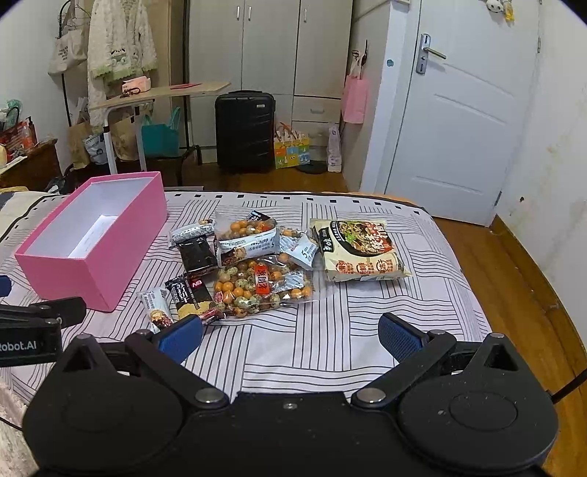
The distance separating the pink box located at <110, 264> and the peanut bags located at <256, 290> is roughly twenty-four centimetres.
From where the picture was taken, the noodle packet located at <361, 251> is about forty-four centimetres away.
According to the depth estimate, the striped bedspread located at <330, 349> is thirty-five centimetres from the camera.
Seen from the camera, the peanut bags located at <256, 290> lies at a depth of thirty-nine centimetres.
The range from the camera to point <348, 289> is forty-three centimetres.
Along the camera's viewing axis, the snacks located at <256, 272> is forty-one centimetres out.
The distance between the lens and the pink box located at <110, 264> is thirty-six centimetres.
